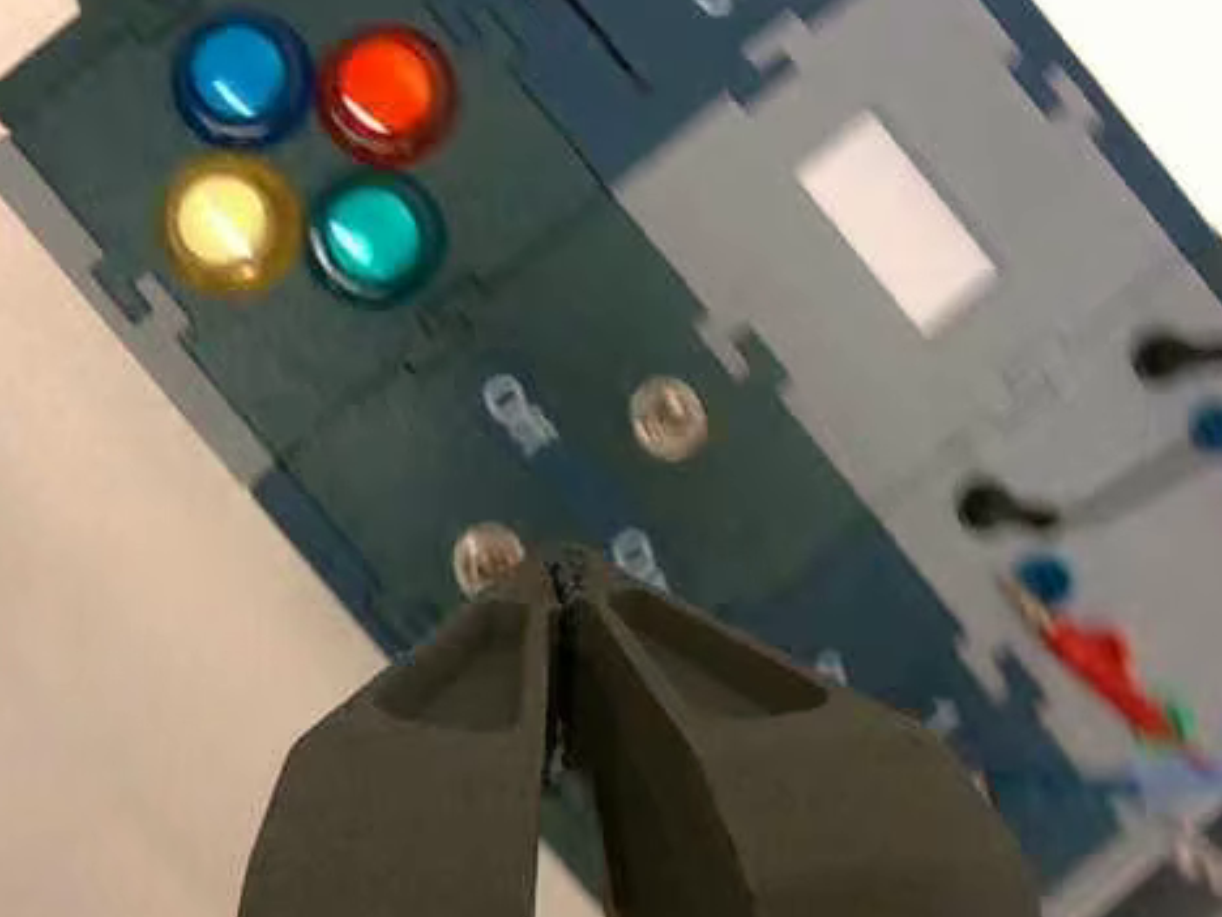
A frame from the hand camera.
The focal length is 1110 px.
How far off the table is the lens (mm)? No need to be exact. Approx. 347 millimeters.
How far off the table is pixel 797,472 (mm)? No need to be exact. Approx. 87 millimeters.
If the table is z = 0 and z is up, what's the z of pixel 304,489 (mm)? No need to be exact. Approx. 86 millimeters.
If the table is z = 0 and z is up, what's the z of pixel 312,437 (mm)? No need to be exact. Approx. 87 millimeters.
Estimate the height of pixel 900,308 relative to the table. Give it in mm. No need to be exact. Approx. 87 millimeters.
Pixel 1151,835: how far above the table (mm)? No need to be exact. Approx. 86 millimeters.
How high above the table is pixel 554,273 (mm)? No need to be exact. Approx. 87 millimeters.
